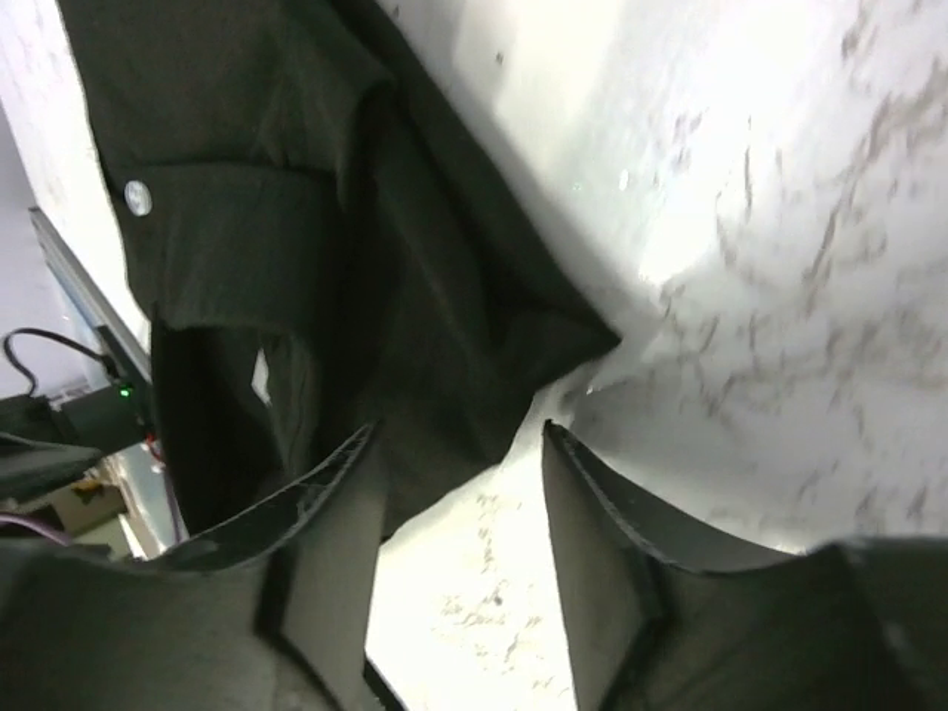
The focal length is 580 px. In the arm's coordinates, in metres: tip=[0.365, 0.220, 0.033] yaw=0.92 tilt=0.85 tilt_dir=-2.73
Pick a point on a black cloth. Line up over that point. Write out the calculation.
Black cloth: at (334, 230)
Going straight down, the gripper lands at: (489, 422)
Error right in the picture ≈ -0.045 m
Error up in the picture ≈ 0.046 m
Picture right, in the arm's axes = (cos(yaw), sin(yaw)) = (cos(0.92), sin(0.92)) = (0.606, 0.796)
Picture up, in the arm's axes = (-sin(yaw), cos(yaw)) = (-0.796, 0.606)
Move = error right × picture right + error up × picture up = -0.045 × (0.606, 0.796) + 0.046 × (-0.796, 0.606) = (-0.064, -0.008) m
Goal = tip + move = (0.365, 0.220) + (-0.064, -0.008) = (0.301, 0.212) m
Length of the move = √((-0.064)² + (-0.008)²) = 0.064 m
Lined up to begin with (within 0.02 m)? 0.064 ≥ 0.02, so no
